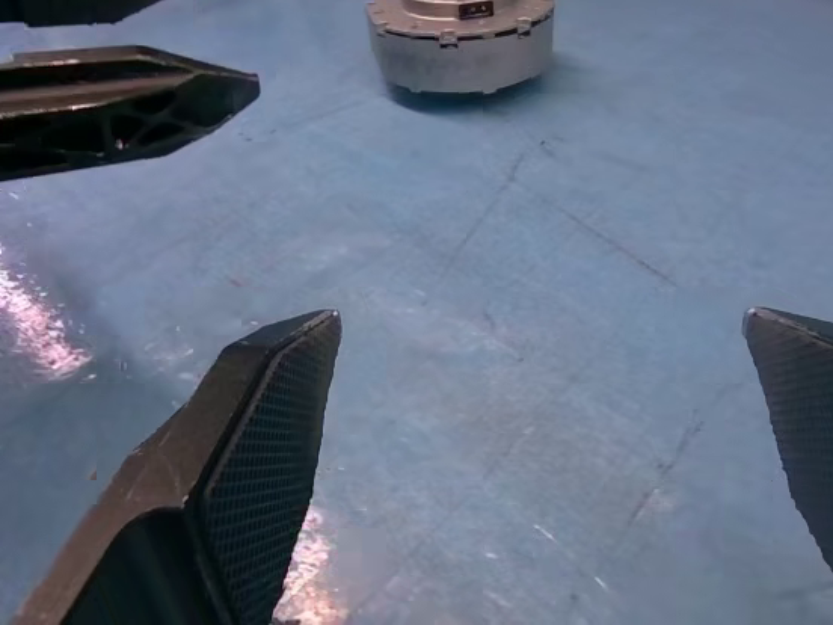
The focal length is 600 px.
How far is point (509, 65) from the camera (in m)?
0.29
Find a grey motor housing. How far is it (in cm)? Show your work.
Pixel: (461, 32)
Opposite edges: (370, 30), (551, 30)
Apparent span = 551 - 370 = 181 px
Physical span ≈ 9.0 cm
Distance from the camera = focal length × physical span / apparent span = 600 × 9.0 / 181 = 29.8 cm
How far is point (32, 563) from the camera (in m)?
0.14
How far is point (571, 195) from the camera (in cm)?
24.4
